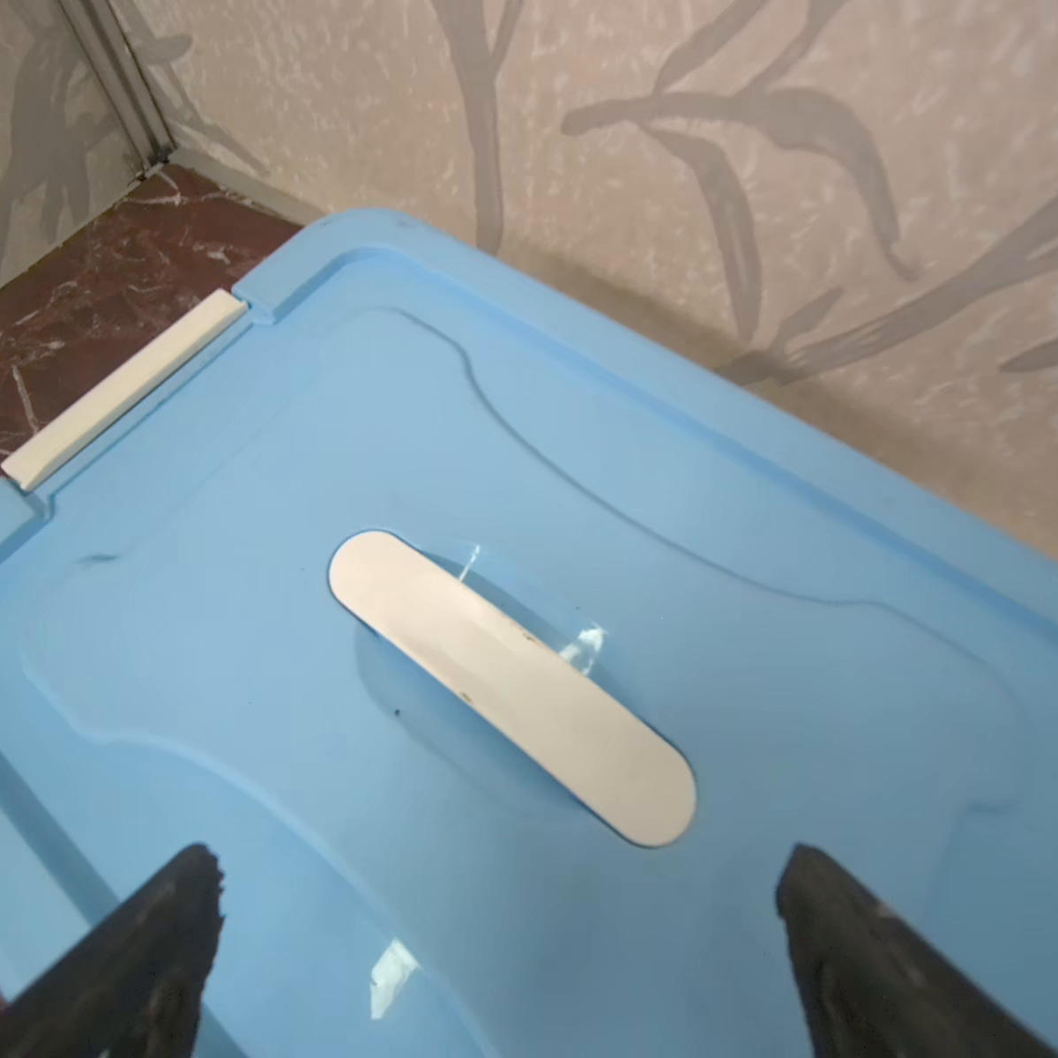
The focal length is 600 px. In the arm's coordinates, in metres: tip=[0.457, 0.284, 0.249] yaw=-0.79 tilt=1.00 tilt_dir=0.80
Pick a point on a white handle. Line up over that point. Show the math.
White handle: pixel (508, 681)
Spot straight below the gripper: (494, 885)
Gap right in the picture ≈ 0.003 m
Gap up in the picture ≈ 0.043 m
Picture right, in the arm's axes = (cos(yaw), sin(yaw)) = (cos(-0.79), sin(-0.79)) = (0.704, -0.710)
Picture up, in the arm's axes = (-sin(yaw), cos(yaw)) = (0.710, 0.704)
Move = gap right × picture right + gap up × picture up = 0.003 × (0.704, -0.710) + 0.043 × (0.710, 0.704) = (0.033, 0.028) m
Goal = tip + move = (0.457, 0.284) + (0.033, 0.028) = (0.490, 0.312) m
Distance to move = √(0.033² + 0.028²) = 0.043 m
Lined up before the move (within 0.02 m)? 0.043 ≥ 0.02, so no
